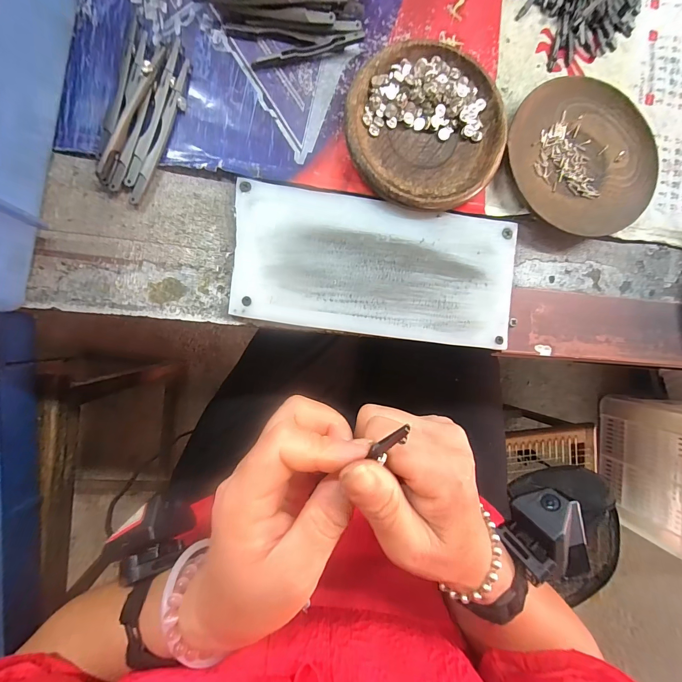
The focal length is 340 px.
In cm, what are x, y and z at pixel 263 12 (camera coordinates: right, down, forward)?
(-5.2, -22.1, 22.9)

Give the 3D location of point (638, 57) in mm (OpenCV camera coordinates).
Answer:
(239, -227, 273)

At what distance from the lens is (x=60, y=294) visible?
218 mm

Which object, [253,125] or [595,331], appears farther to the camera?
[595,331]

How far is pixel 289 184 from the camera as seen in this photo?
23.1cm

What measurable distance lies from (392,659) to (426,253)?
0.254 metres

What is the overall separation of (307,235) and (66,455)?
0.404 metres

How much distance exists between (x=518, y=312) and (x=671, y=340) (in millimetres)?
133

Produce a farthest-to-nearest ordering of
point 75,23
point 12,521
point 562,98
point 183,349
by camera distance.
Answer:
point 183,349 > point 12,521 > point 562,98 > point 75,23

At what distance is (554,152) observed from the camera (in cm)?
25.6

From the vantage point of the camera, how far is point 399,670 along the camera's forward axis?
0.194 meters

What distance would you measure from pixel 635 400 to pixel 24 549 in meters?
1.221

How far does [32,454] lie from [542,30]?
0.618 meters

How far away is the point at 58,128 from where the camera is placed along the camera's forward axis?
0.216m

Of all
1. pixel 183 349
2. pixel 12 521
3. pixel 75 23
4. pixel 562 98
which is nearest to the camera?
pixel 75 23

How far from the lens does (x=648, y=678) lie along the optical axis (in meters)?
1.032

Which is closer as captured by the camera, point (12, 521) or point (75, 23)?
point (75, 23)

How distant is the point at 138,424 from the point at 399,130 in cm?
80.3

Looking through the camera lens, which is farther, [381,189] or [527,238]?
[527,238]

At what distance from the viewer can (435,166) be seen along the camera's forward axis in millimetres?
243

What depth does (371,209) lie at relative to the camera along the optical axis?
23.5cm

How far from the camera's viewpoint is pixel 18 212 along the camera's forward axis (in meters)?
0.184

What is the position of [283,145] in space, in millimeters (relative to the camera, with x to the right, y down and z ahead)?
(-40, -136, 236)
